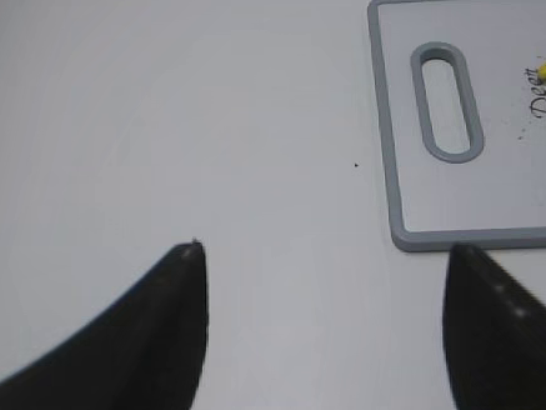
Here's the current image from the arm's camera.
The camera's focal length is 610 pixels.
The true width of the handle is 4 cm.
Measured from the camera, the farther of the handle and the cutting board is the handle.
